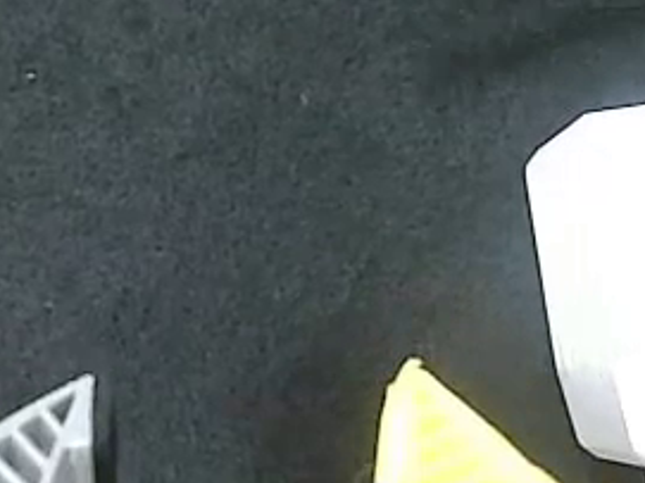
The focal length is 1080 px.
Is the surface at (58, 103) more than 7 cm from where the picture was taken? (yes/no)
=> Yes
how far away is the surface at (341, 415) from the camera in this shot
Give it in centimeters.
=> 17.1 cm
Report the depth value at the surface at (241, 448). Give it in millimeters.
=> 168 mm
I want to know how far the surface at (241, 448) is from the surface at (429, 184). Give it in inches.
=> 2.0 in
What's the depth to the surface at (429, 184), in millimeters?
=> 179 mm
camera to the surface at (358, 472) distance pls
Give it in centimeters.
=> 17.0 cm
